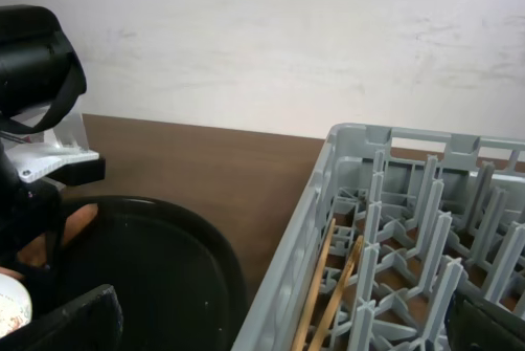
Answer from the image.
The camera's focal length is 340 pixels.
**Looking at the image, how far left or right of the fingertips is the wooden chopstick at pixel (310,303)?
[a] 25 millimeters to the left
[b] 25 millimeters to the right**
[b]

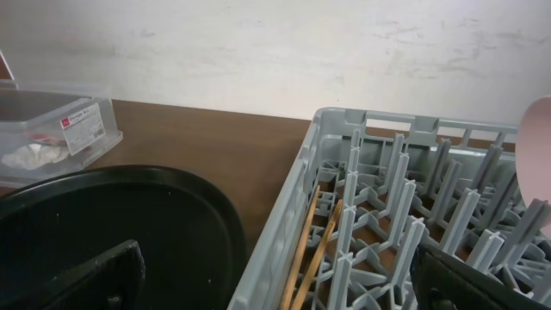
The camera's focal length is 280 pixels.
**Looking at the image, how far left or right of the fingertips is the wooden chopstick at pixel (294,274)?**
19 millimeters to the right.

